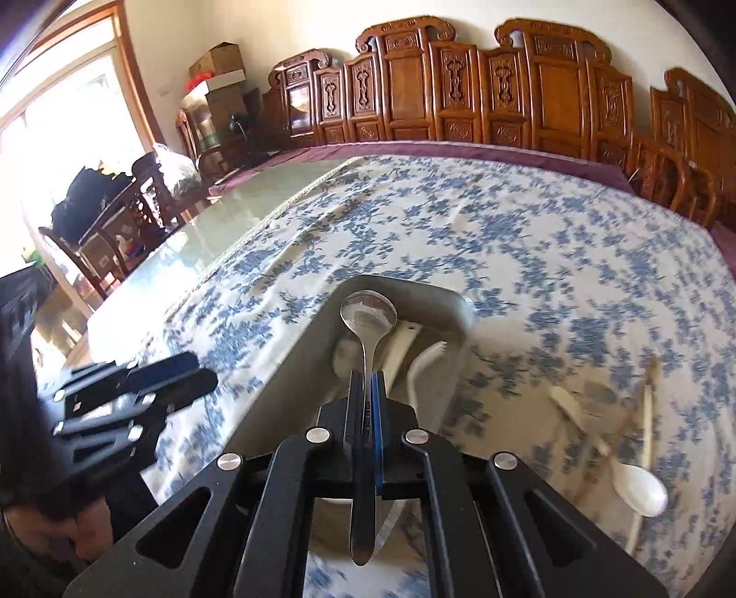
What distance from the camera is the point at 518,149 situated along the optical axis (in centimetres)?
90.8

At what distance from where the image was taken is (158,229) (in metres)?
1.00

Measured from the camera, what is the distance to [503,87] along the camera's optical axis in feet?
2.66

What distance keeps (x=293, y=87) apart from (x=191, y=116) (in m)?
0.72

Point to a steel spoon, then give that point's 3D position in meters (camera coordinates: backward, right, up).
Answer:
(368, 315), at (-0.147, 0.001, -0.002)

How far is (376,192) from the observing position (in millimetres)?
509

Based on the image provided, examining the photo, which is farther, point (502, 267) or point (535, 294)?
point (502, 267)

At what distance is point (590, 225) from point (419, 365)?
14.76 inches

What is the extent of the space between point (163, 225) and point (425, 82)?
1454mm

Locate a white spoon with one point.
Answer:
(641,494)

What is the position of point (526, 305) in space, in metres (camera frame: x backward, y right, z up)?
(-0.260, 0.165, 0.006)

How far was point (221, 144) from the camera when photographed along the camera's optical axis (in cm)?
142.9

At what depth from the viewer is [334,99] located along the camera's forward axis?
4.103 ft

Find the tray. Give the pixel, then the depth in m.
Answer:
(294, 363), 0.218 m

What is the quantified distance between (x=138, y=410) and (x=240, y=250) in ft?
1.34

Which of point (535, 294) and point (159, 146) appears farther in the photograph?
point (159, 146)

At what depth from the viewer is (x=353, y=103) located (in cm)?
121.6

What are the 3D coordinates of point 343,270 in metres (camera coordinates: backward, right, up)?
(-0.357, -0.029, 0.051)

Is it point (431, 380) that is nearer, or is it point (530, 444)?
point (530, 444)

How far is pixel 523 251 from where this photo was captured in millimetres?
311
